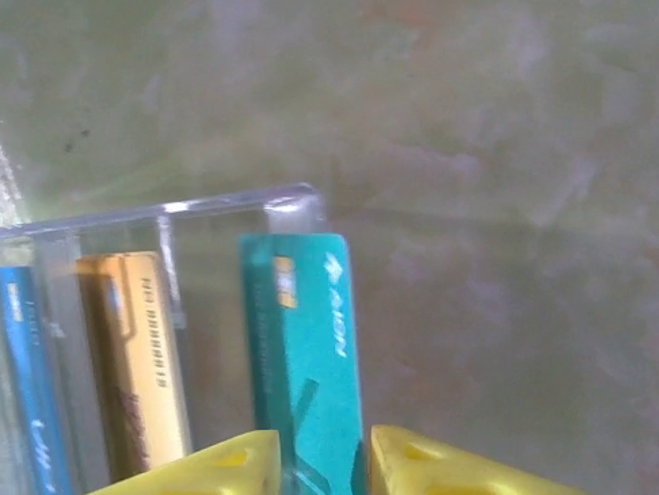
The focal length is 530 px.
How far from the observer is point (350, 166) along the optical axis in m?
0.165

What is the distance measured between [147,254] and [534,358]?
12.1cm

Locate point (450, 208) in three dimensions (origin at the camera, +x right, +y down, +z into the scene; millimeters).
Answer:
(37, -12, 164)

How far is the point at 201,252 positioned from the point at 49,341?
5.1 centimetres

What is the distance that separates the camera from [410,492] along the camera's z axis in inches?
2.66

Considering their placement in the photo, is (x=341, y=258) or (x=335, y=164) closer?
(x=341, y=258)

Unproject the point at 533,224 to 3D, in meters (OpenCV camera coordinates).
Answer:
(0.062, -0.007, 0.163)

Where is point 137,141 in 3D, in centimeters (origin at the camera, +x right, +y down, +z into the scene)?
(-6.2, -3.4, 16.7)

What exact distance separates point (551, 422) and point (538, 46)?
0.381 feet

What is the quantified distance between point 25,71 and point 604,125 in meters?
0.183

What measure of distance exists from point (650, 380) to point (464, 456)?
11.8 cm

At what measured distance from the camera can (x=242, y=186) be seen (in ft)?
0.546

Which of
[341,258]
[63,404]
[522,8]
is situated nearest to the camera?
[341,258]

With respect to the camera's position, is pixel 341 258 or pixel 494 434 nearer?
pixel 341 258

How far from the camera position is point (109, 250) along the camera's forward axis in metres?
0.169

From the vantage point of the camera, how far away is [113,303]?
13.1 cm

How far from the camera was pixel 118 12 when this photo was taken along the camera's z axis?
165 millimetres

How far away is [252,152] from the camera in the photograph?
16.6cm

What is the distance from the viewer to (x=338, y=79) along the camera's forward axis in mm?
163

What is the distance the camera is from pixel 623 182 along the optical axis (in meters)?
0.161

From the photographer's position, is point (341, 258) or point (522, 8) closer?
point (341, 258)

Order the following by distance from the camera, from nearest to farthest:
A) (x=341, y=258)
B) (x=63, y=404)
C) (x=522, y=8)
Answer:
(x=341, y=258) → (x=63, y=404) → (x=522, y=8)

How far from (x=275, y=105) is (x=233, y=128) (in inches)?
0.59
